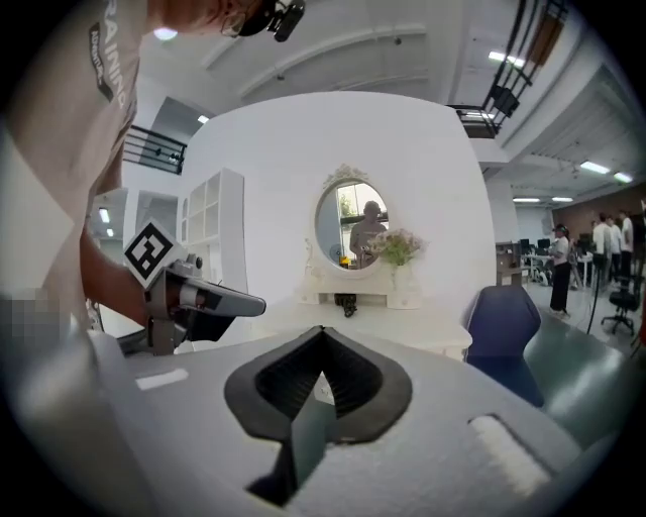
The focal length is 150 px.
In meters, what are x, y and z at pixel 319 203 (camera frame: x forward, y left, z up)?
(0.964, 0.029, 0.337)

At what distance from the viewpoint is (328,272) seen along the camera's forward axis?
0.96m

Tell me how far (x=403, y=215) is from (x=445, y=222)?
25.1 cm

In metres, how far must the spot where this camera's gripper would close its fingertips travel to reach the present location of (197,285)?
0.15

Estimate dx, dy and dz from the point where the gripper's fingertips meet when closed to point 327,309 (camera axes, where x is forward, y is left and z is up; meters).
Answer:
(0.695, -0.027, -0.241)

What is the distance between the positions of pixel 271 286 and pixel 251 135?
5.019 feet

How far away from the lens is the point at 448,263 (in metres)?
0.72

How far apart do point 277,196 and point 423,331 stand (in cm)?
122.7

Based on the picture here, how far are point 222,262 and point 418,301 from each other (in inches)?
53.23

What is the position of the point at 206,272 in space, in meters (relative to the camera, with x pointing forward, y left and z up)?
(1.495, 1.345, -0.194)

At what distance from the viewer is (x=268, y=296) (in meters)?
1.19

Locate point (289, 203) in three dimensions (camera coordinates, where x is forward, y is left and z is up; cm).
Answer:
(107.6, 25.5, 38.1)

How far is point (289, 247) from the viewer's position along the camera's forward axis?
1086 millimetres

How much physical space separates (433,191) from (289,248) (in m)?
1.00

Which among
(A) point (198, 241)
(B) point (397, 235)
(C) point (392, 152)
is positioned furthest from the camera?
(A) point (198, 241)

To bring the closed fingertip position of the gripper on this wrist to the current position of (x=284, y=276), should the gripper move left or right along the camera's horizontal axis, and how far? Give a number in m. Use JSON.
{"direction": "left", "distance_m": 0.289}

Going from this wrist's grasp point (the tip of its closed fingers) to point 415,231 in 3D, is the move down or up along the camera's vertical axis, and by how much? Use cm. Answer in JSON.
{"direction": "up", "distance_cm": 18.4}

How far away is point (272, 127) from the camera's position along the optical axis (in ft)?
3.79

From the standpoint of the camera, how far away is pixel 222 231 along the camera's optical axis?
1.11 metres

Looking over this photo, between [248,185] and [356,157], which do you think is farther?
[248,185]

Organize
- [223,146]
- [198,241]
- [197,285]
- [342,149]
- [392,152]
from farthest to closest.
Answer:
[223,146], [198,241], [342,149], [392,152], [197,285]

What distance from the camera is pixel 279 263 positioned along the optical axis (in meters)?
1.13

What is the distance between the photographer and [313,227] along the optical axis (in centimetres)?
97.8

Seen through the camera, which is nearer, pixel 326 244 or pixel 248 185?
pixel 326 244

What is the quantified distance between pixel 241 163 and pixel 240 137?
0.39 metres

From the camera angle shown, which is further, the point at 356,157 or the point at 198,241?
the point at 198,241

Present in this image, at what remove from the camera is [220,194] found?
1084 mm
